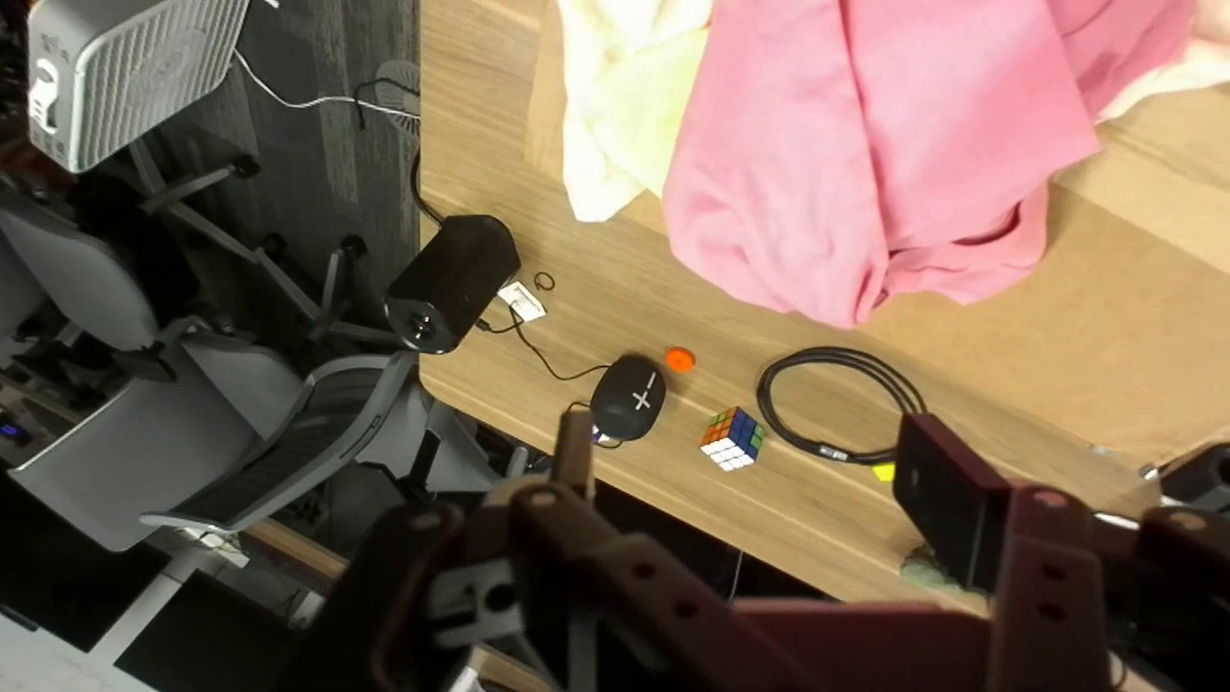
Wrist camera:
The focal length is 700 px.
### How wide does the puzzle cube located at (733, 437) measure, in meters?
I'd say 0.082m.

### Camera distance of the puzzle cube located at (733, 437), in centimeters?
Around 98.6cm.

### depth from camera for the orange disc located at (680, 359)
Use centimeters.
That's 97.6cm.

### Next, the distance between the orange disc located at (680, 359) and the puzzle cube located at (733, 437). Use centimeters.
Approximately 13.3cm.

